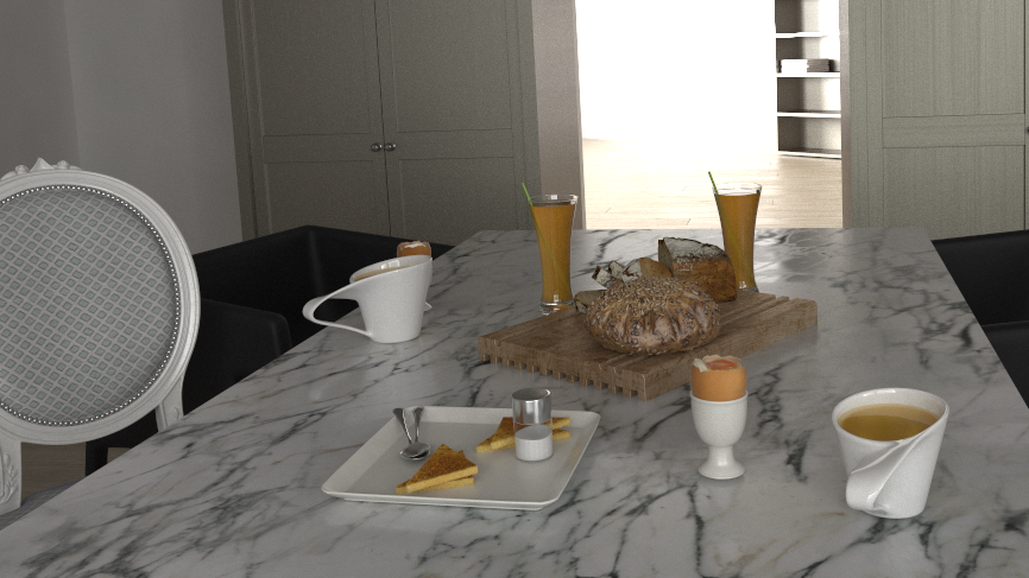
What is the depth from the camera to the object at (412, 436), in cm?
102.2
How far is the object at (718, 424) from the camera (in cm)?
91.6
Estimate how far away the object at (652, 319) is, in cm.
122.1
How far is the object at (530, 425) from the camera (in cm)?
96.9
